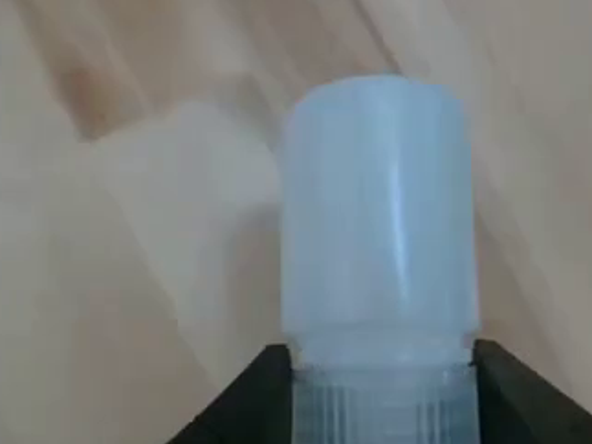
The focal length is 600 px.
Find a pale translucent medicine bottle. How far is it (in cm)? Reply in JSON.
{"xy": [378, 210], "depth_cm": 9.5}
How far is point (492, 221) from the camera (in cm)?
14.9
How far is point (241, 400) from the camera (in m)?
0.081
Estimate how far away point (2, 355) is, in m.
0.130
